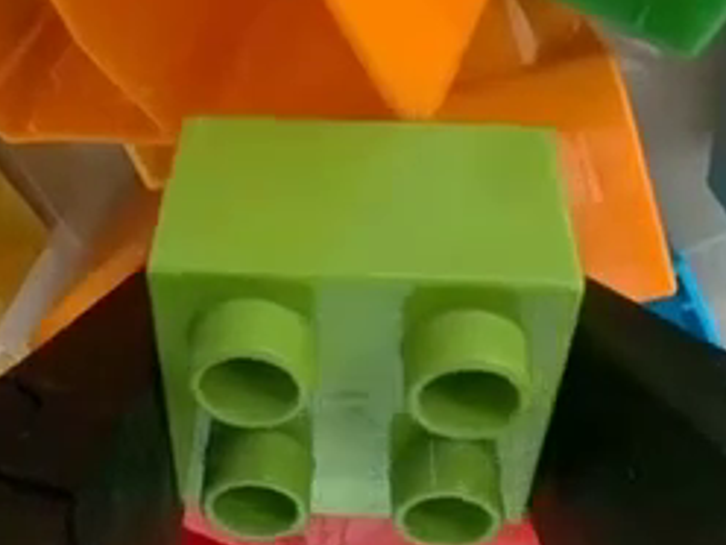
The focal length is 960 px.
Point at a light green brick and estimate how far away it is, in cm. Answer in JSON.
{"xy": [364, 250], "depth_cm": 7.6}
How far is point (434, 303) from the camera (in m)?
0.075
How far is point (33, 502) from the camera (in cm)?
5.6
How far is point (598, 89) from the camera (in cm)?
13.4
